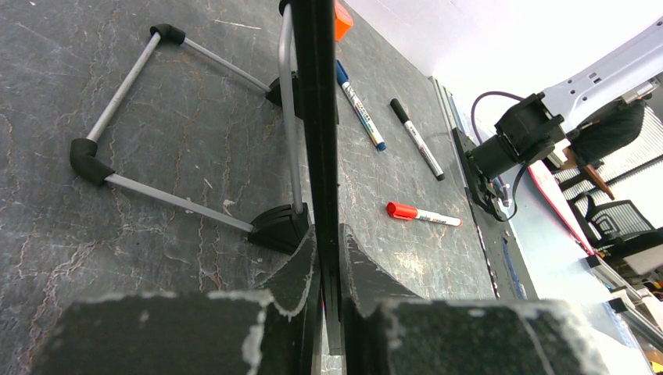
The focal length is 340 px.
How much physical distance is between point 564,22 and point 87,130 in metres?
0.880

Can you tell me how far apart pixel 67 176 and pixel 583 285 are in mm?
849

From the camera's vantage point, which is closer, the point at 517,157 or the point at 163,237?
the point at 163,237

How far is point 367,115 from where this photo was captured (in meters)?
0.408

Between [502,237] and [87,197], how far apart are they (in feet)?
1.705

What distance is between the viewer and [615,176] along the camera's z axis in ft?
12.595

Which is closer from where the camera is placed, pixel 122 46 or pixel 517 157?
pixel 122 46

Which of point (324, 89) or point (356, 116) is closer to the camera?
point (324, 89)

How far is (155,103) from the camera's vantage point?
22.1cm

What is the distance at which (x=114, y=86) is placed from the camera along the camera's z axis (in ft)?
0.680

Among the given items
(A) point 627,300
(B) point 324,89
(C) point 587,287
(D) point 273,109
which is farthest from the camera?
(A) point 627,300

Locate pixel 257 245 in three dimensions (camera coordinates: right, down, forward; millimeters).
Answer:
(-50, 36, 215)

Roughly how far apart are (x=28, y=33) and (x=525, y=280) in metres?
0.576

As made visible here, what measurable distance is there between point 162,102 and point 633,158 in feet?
16.217

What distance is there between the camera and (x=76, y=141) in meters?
0.172

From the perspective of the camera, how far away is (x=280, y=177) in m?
0.263

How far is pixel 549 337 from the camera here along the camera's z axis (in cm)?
3.5

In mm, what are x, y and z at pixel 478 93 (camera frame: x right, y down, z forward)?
(353, -240, 844)

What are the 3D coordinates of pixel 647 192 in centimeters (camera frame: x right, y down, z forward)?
(334.4, 3.6, 361.0)

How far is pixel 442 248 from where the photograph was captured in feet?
1.231

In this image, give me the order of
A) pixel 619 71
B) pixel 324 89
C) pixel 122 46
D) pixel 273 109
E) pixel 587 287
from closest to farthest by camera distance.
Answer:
pixel 324 89, pixel 122 46, pixel 273 109, pixel 619 71, pixel 587 287

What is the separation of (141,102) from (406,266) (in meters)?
0.245

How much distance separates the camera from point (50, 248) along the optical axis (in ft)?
0.470
